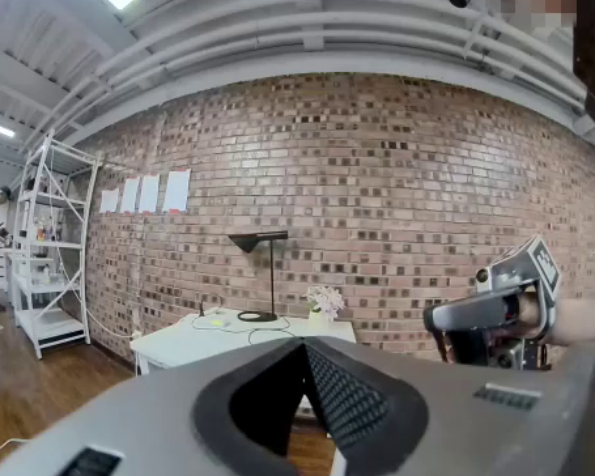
How far is point <396, 64> from where the picture was taken? Roughly is fine.
=> 42 in
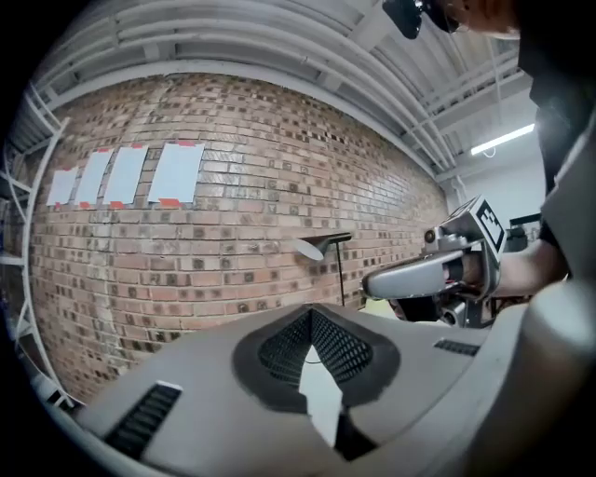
How far is point <198, 260> from where the picture was taken? Roughly is fine.
=> 18 in
